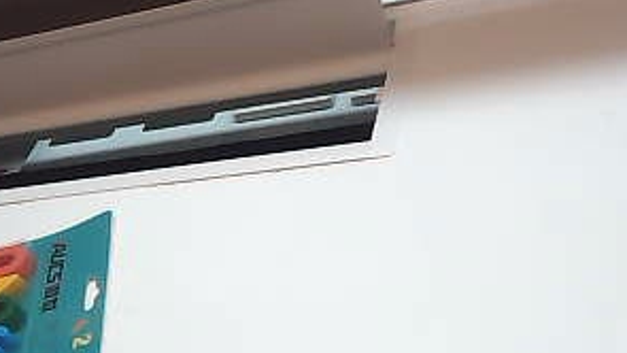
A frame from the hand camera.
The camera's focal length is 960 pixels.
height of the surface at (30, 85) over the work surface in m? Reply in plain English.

It's 0.020m up.

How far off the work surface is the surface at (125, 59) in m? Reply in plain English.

Its height is 0.026m.

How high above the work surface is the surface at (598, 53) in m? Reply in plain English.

Its height is 0.000m.

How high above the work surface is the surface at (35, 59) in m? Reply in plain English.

It's 0.038m up.

